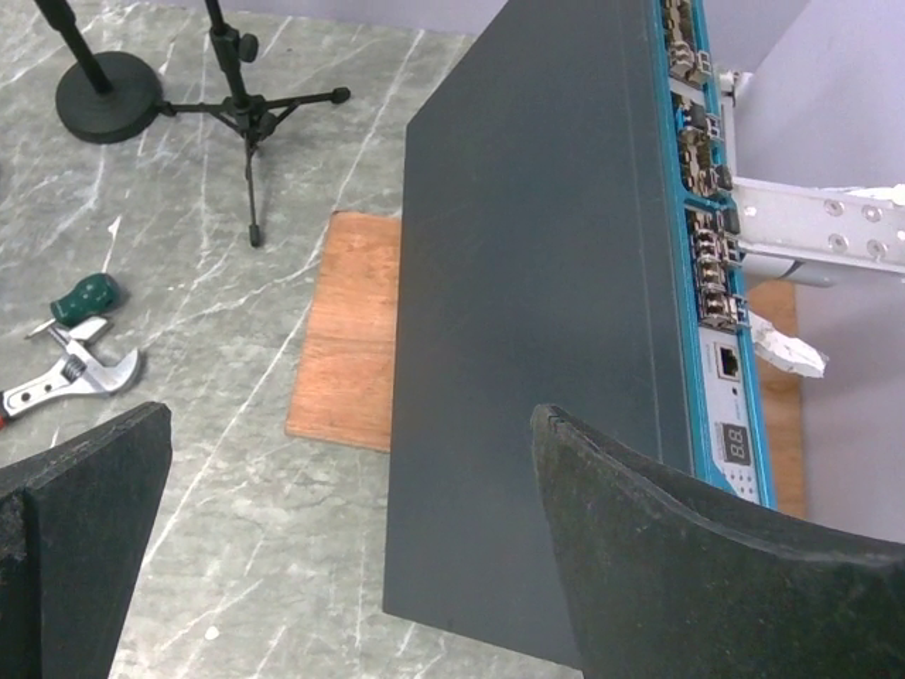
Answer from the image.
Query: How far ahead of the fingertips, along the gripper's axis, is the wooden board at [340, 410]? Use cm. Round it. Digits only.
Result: 21
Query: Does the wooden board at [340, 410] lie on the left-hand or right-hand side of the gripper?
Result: left
